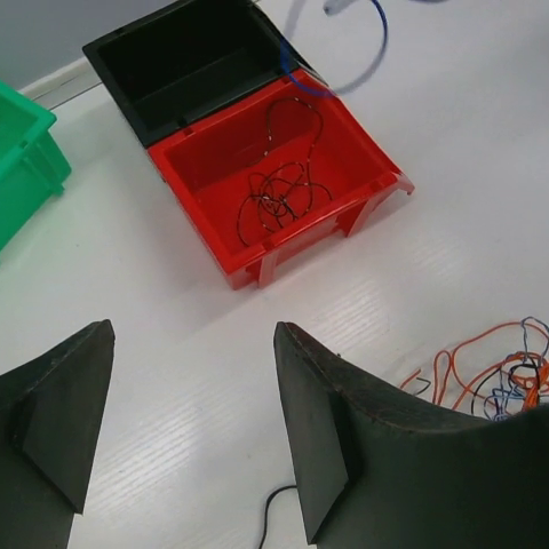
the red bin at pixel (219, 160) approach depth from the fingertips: 24.0 cm.
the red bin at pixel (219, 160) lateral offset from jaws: Right by 1.4 cm.
